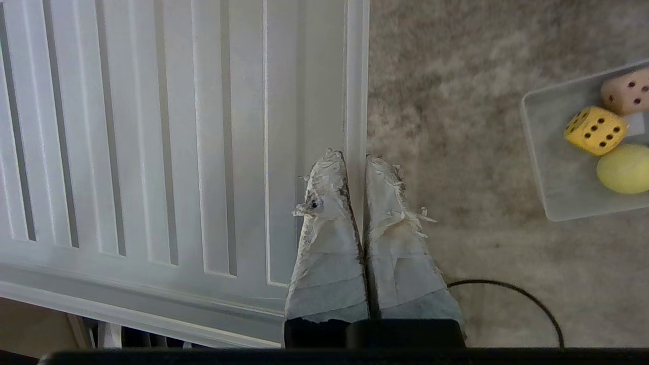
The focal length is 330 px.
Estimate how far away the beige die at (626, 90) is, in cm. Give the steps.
Actual span ≈ 5.0 cm
Edge pixels: (623, 76), (632, 114)
Span in pixels = √((632 − 623)² + (114 − 76)²) = 39 px
Distance = focal length × actual span ÷ span in pixels = 330 × 5.0 ÷ 39 = 42.3 cm
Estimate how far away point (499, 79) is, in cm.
49.5
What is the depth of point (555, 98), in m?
0.476
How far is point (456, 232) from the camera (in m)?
0.570
